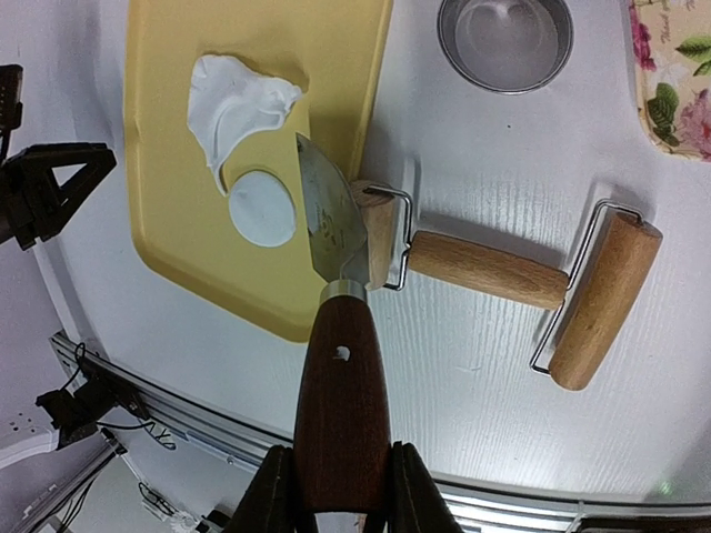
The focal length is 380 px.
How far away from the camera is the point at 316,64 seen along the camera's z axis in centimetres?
20.5

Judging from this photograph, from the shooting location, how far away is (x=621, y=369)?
0.203m

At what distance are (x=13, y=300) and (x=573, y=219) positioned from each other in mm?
827

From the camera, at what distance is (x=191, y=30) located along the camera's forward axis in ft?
0.741

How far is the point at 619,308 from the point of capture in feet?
0.541

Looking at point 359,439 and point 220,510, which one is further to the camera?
point 220,510

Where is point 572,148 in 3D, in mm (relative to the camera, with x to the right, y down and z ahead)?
(117, -62, 169)

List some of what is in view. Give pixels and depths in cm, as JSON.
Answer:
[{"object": "yellow tray", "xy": [168, 167], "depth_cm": 29.0}, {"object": "round dumpling wrapper", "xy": [263, 207], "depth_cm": 26.0}, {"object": "wooden-handled scraper", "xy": [336, 355], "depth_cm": 10.8}]

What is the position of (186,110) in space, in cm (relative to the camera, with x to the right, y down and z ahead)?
(-12.3, -12.0, 25.8)

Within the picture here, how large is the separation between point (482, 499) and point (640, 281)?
0.840ft

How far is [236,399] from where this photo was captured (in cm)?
40.1

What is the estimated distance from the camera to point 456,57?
16.0 centimetres

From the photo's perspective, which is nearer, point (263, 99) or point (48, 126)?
point (263, 99)

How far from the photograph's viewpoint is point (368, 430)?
0.288 ft

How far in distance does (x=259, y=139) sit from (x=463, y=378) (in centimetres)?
21.9

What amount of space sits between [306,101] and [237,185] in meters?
0.082

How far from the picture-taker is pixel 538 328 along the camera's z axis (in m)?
0.219

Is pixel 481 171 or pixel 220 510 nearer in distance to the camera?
pixel 481 171
